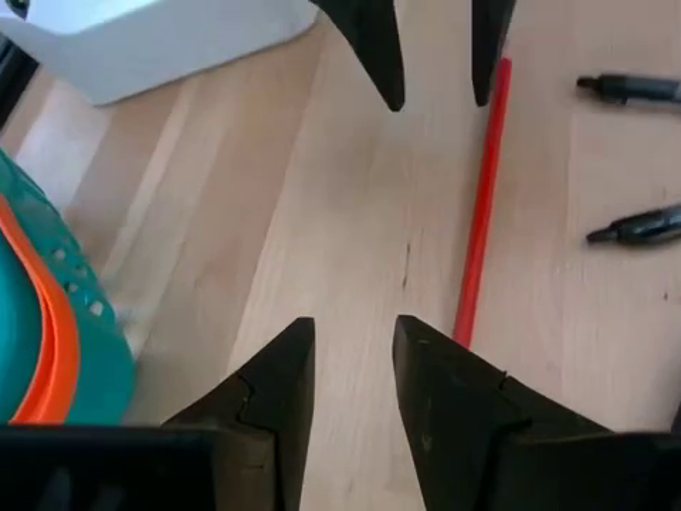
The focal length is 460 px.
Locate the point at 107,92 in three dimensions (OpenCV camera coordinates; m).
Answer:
(-0.156, -0.108, 0.297)

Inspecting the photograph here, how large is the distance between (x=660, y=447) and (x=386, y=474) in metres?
0.159

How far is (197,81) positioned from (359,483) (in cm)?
25.8

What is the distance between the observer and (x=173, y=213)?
25.7 centimetres

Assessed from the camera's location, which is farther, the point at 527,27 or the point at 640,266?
the point at 527,27

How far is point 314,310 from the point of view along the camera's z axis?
215 millimetres

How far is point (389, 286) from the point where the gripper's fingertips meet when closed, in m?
0.105

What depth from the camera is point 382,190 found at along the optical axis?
0.771 ft

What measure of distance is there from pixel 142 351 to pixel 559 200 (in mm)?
211

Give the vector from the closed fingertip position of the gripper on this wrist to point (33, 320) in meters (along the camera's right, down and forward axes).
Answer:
(-0.098, 0.000, 0.025)

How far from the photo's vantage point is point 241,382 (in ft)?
0.230

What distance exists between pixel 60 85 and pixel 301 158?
0.709 ft

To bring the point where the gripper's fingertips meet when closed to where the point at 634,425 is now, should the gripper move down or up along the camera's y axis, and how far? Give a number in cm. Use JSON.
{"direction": "down", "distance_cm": 4.1}

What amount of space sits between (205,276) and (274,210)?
0.164 feet

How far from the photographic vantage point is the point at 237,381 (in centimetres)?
7.0

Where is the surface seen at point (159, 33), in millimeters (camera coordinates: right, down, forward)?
(-108, -132, 267)

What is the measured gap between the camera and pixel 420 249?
0.217 m

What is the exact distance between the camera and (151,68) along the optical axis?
28.9cm

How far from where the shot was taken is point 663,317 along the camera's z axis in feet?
0.605

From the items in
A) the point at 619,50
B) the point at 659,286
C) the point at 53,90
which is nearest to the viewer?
the point at 659,286

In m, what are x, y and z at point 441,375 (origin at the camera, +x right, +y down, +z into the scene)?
(0.017, 0.020, 0.077)

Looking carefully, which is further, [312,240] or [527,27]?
[527,27]

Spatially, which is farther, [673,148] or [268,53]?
[268,53]

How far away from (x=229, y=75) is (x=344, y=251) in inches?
6.09

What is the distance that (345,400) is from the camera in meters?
0.194

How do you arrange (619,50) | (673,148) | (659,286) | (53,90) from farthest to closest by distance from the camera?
(53,90) > (619,50) > (673,148) > (659,286)

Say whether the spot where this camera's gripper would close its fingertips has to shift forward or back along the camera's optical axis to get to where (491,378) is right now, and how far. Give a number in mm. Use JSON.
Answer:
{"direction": "back", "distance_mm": 34}
